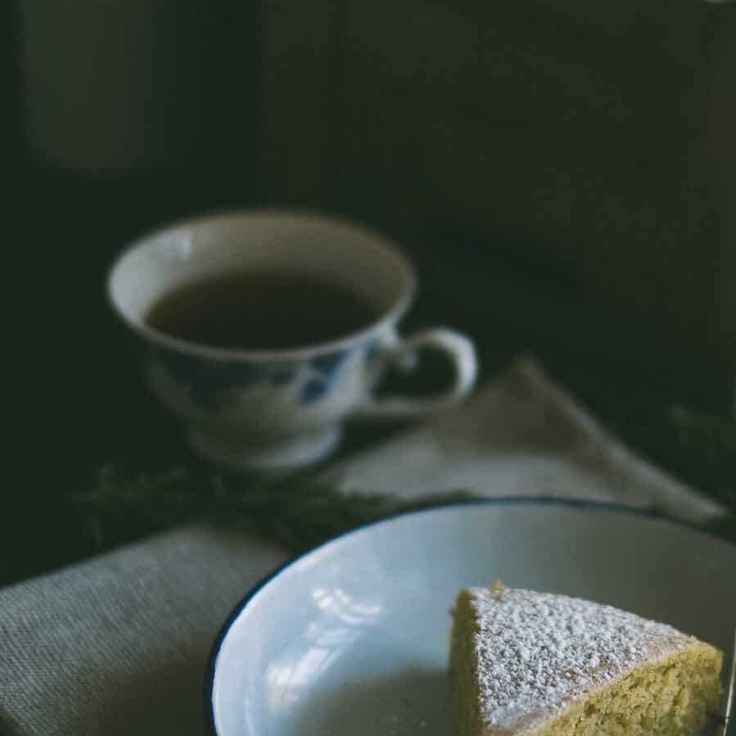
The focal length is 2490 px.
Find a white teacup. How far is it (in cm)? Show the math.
Location: (276, 375)
Opposite edges: (110, 298), (476, 375)
Apparent size = √((476 - 110)² + (375 - 298)²) = 374 px
Actual size ≈ 13.0 cm
Distance = focal length · actual size / apparent size = 2490 · 13.0 / 374 = 86.6 cm
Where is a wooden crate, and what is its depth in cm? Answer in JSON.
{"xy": [551, 114], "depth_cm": 91.0}
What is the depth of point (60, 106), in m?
1.010
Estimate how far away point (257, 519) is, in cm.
82.2
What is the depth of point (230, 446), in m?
0.866
